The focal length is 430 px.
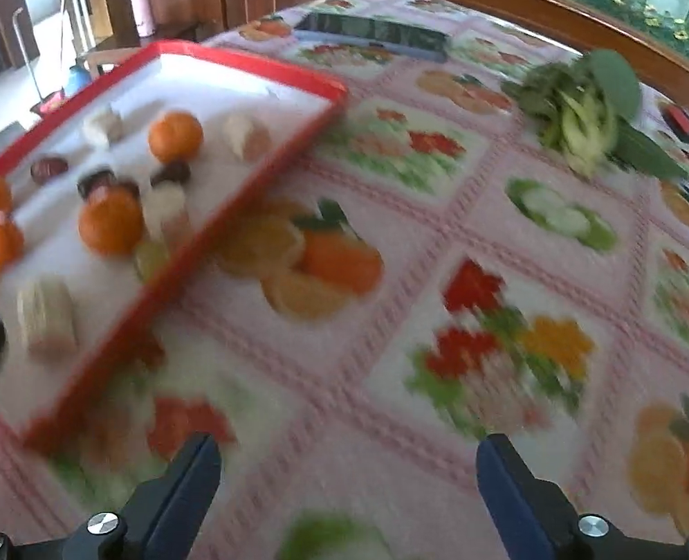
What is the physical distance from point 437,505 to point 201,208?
0.646 ft

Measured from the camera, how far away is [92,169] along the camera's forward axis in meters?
0.254

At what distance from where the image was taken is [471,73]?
38.2 cm

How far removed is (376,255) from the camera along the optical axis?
0.736ft

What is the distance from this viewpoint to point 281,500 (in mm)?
147

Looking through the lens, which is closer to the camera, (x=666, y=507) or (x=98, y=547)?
(x=98, y=547)

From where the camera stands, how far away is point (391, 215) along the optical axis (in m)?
0.243

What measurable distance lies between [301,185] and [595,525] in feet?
0.764

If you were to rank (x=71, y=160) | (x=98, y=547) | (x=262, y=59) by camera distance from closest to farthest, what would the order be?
(x=98, y=547)
(x=71, y=160)
(x=262, y=59)

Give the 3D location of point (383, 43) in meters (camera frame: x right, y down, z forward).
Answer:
(0.040, -0.245, 0.391)

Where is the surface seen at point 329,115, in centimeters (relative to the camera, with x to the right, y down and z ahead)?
(-0.9, -10.7, 26.3)

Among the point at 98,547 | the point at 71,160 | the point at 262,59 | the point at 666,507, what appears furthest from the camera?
the point at 262,59

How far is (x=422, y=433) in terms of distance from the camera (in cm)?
16.7

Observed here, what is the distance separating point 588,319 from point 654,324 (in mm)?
53

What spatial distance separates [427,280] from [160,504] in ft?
0.558

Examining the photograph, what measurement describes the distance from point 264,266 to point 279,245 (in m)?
0.016

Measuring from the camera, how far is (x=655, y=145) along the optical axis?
329 millimetres

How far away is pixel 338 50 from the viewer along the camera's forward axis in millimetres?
392

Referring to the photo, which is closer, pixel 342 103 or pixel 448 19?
pixel 342 103

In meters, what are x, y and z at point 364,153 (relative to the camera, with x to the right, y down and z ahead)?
(0.014, -0.086, 0.280)

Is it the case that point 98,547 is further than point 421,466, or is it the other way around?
point 421,466

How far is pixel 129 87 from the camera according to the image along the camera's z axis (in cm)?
31.6

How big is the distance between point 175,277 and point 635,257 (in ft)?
0.914
